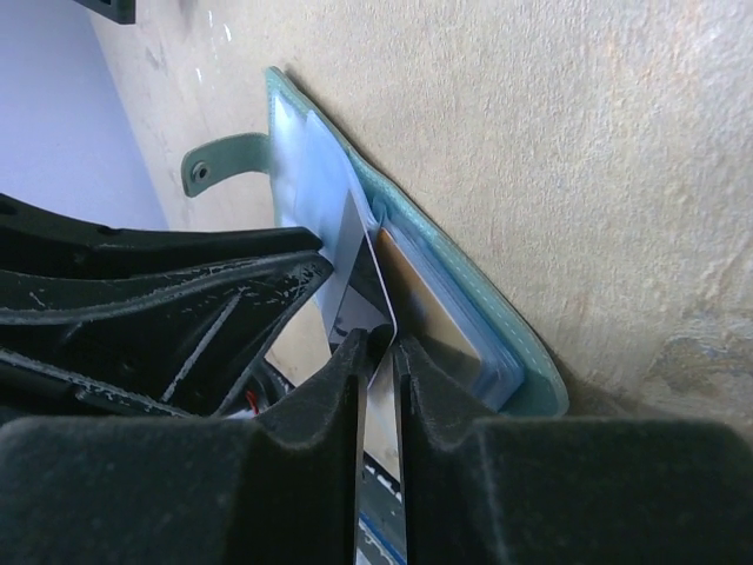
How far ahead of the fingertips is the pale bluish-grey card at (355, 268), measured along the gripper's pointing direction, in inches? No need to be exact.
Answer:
around 1 in
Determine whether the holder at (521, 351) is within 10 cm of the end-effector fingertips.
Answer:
yes
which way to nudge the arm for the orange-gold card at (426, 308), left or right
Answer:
right
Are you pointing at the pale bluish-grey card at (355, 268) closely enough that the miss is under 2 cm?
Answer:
yes
